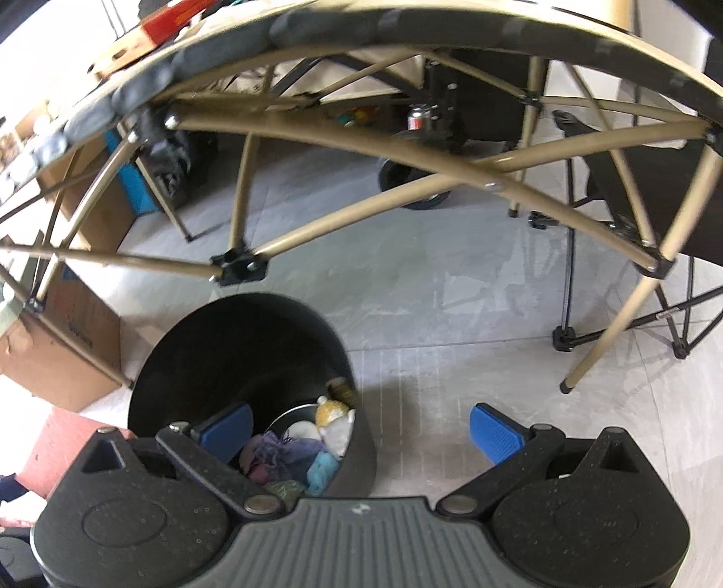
Give me the range from the camera to point (483,320). 56.8 centimeters.
Find the difference in distance from the camera, point (110,336) versus point (315,441). 21.0 centimeters.
Depth of point (363,232) from the viewer? 71.7 centimeters.
Which of these is closer to the viewer: point (409,256) or point (218,172)? Point (409,256).
How far is point (110,336) from point (434,281)? 72.4 centimeters.
